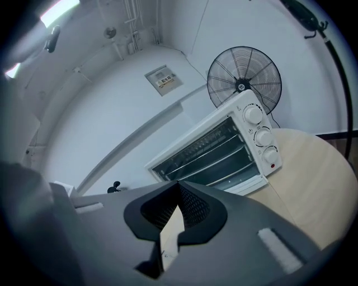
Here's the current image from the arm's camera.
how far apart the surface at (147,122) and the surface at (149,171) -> Around 99.0 cm.
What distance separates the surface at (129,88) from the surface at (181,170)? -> Around 146.4 cm.
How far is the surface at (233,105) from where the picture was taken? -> Around 16.5 cm.
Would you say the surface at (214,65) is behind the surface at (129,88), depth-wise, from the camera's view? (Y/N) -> N.
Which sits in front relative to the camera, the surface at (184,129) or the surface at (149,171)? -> The surface at (149,171).
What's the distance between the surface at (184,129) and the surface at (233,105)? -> Around 114.8 cm.
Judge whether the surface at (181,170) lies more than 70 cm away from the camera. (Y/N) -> N.
